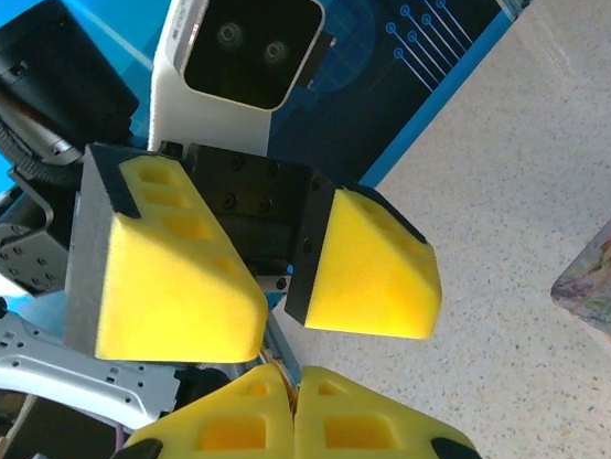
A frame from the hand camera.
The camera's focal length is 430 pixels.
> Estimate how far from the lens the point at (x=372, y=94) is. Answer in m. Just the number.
0.764
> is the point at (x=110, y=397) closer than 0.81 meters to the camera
yep
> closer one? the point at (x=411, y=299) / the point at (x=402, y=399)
point at (x=411, y=299)
